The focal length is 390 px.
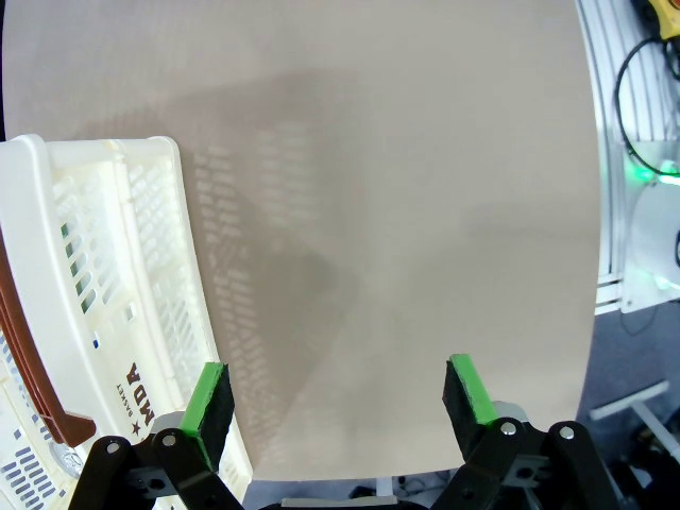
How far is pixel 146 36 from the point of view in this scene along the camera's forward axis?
0.271m

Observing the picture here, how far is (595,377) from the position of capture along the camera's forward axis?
134.1cm

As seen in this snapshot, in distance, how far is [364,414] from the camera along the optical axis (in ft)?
1.192

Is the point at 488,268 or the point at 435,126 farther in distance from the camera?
the point at 488,268

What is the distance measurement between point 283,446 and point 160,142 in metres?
0.325

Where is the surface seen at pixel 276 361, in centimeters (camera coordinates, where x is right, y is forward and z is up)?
(-5.8, 35.1, -9.4)

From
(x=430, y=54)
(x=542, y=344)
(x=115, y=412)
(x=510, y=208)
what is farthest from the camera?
(x=542, y=344)

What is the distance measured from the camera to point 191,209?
0.315m

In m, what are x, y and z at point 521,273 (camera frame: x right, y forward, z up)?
(0.160, 0.313, -0.010)

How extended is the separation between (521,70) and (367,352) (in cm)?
28.0

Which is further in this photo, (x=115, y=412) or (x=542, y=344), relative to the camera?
(x=542, y=344)

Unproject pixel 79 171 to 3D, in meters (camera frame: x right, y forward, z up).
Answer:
(-0.144, 0.177, 0.050)

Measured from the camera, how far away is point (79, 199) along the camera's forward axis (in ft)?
0.582

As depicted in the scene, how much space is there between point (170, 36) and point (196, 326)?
257 millimetres

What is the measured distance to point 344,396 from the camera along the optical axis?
0.358m

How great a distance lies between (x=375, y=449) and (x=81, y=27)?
534 millimetres

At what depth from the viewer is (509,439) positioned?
86mm

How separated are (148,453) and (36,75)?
0.413 metres

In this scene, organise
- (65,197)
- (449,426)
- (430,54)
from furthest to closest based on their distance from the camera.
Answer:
(449,426) > (430,54) > (65,197)

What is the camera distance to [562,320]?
1.062 ft

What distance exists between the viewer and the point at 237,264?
12.84 inches

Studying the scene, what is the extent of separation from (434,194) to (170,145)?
0.220 meters

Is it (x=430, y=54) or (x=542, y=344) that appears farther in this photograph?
(x=542, y=344)
